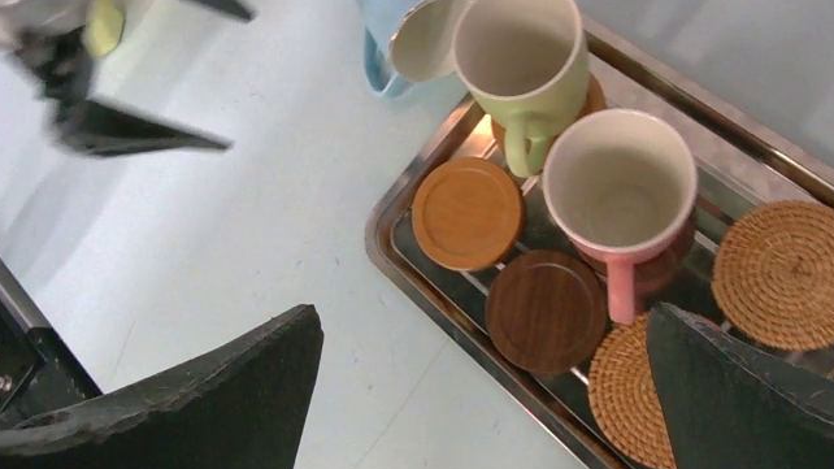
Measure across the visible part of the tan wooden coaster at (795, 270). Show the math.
True size ≈ 9.8 cm
Edge pixels: (795, 202), (795, 350)
Size in pixels = 350 - 202 = 148 px
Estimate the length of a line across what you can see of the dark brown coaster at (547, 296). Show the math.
True size ≈ 8.9 cm
Edge pixels: (546, 251), (546, 373)
Size in pixels = 373 - 251 = 122 px
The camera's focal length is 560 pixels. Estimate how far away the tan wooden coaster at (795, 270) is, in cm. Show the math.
Distance from the camera = focal length * true size / size in pixels = 560 * 9.8 / 148 = 37.1 cm
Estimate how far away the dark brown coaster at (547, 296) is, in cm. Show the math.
Distance from the camera = focal length * true size / size in pixels = 560 * 8.9 / 122 = 40.9 cm
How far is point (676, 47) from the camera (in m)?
0.425
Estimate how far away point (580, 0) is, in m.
0.453
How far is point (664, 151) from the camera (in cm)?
32.6
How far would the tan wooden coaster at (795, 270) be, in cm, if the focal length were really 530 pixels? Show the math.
Distance from the camera = focal length * true size / size in pixels = 530 * 9.8 / 148 = 35.1 cm
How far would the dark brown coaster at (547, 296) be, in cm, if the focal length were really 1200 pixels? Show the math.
Distance from the camera = focal length * true size / size in pixels = 1200 * 8.9 / 122 = 87.5 cm
